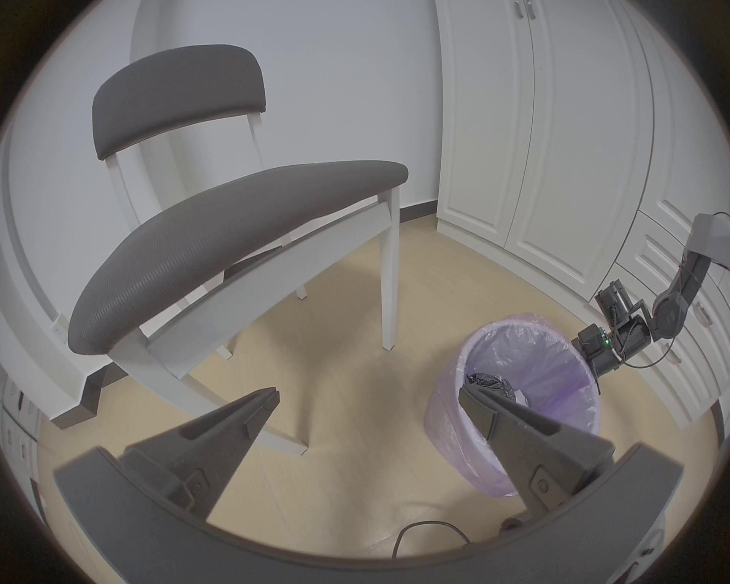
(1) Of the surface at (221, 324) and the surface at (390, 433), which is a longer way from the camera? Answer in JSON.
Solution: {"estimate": "surface at (390, 433)"}
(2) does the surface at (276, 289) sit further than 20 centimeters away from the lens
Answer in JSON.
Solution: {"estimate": false}
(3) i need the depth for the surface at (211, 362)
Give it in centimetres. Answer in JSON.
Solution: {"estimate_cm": 50.7}
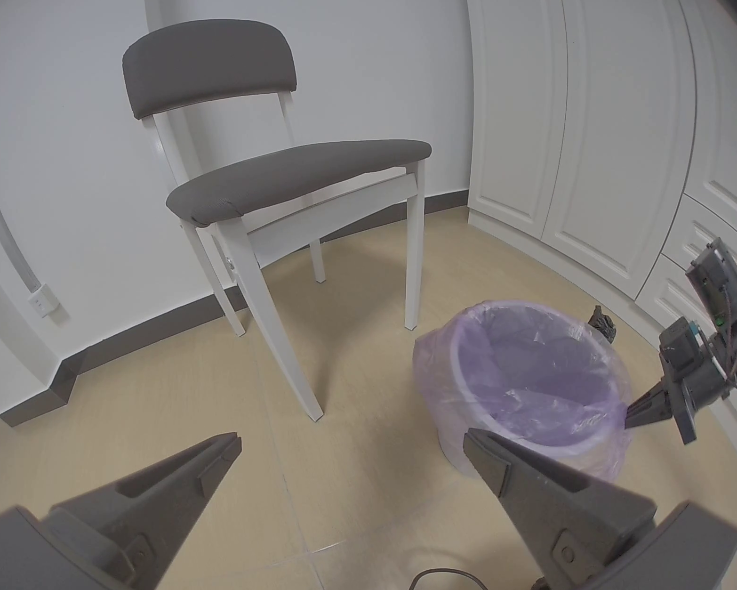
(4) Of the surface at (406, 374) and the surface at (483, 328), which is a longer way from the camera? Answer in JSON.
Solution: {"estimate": "surface at (406, 374)"}
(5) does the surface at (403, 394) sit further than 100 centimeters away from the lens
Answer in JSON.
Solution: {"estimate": false}
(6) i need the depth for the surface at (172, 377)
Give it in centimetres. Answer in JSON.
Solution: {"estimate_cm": 53.4}
